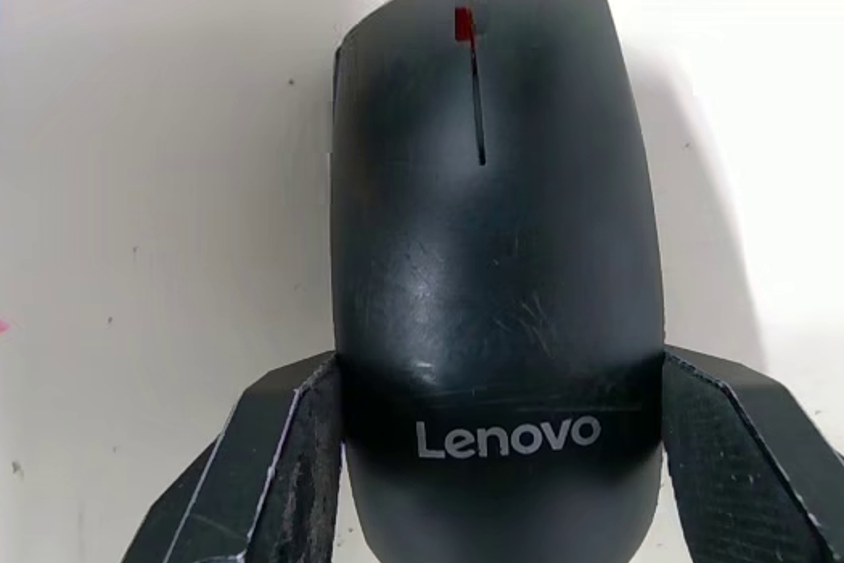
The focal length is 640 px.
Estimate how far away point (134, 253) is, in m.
0.137
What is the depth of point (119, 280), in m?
0.136
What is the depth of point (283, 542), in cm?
6.4
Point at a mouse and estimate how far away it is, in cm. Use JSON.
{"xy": [497, 296], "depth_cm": 8.9}
